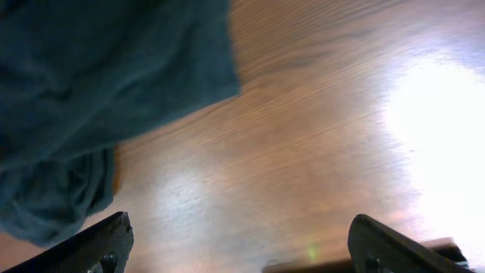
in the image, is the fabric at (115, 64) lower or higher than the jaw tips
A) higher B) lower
A
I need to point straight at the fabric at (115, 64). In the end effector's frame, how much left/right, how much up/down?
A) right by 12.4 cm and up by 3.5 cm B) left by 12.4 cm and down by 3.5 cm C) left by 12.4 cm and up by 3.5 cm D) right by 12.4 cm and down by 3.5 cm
C
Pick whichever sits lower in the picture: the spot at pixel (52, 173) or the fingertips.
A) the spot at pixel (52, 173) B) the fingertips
B
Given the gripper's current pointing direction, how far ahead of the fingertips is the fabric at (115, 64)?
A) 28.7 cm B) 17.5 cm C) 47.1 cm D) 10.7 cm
B
